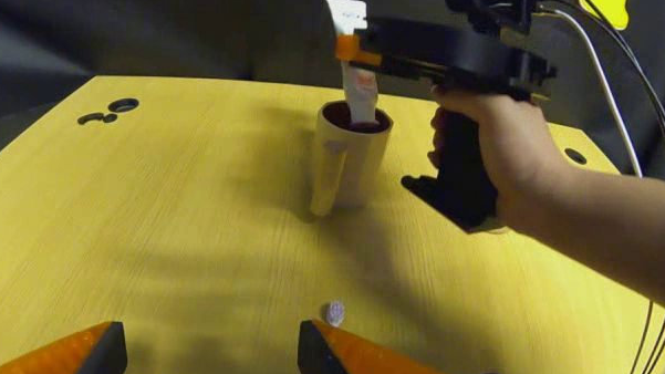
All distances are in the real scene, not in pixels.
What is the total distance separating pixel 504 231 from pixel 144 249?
0.394 meters

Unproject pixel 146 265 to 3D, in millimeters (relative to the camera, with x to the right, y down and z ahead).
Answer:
(-155, 80, 267)

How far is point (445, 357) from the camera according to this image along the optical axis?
25.5 cm

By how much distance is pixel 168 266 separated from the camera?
0.273m

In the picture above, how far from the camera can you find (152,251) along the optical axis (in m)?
0.280

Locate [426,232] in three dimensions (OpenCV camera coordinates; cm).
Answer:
(10.3, 5.5, 37.0)

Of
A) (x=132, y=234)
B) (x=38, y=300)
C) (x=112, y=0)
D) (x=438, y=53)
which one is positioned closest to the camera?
(x=438, y=53)

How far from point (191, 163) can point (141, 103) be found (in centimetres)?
21.0

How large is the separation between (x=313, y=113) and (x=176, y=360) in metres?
0.439

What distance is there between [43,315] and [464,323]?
0.356 m

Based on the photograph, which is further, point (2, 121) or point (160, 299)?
point (2, 121)

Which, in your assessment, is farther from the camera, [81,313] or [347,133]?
[347,133]

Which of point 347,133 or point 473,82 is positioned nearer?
point 473,82

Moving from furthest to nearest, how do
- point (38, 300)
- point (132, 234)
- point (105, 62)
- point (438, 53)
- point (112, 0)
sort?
point (105, 62)
point (112, 0)
point (132, 234)
point (38, 300)
point (438, 53)

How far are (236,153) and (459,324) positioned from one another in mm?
336

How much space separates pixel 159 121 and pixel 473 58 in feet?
1.444

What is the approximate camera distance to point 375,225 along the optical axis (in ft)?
1.206

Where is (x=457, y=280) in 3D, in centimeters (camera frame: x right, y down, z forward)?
(12.8, 10.0, 32.4)

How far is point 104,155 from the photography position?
1.220ft

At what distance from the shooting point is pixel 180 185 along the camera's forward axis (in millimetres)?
358

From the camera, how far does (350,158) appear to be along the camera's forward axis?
341 millimetres

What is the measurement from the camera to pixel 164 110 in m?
0.487

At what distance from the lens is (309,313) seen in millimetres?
269
